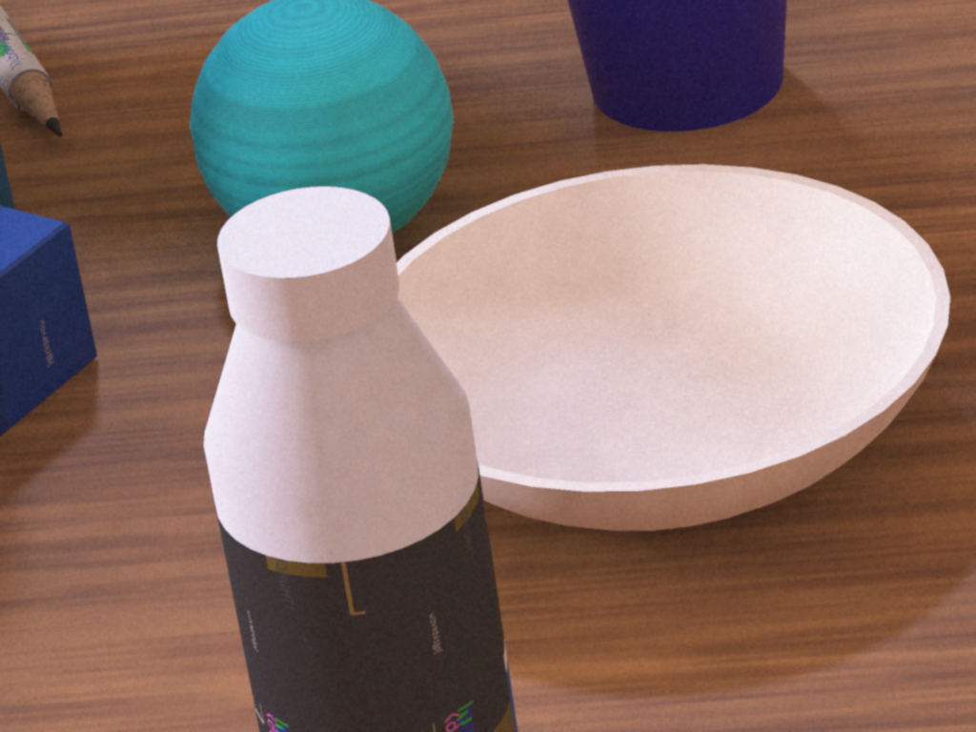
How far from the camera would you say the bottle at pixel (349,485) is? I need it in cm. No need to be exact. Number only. 64
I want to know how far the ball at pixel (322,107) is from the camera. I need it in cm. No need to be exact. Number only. 85
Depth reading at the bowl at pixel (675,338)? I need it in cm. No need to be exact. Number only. 83
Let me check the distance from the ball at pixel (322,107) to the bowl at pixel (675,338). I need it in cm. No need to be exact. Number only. 10
